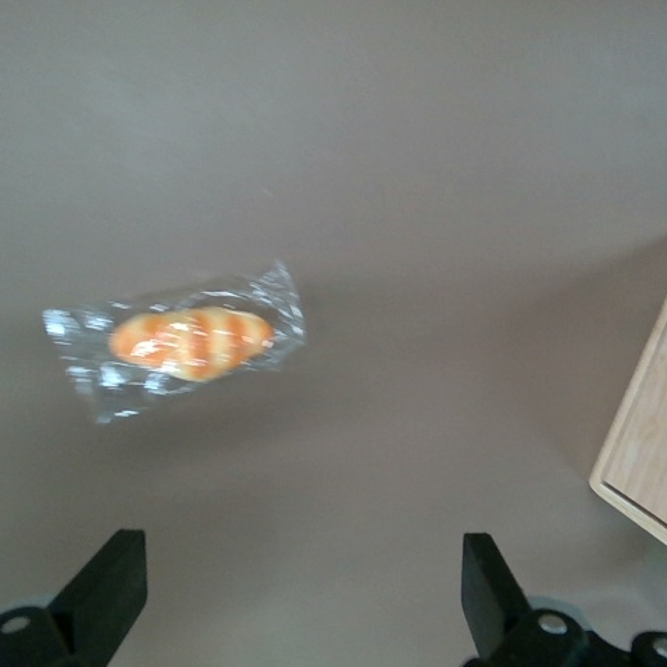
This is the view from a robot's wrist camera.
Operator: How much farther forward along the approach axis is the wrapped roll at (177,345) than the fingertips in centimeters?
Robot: 30.3
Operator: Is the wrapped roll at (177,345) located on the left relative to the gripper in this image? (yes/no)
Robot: yes
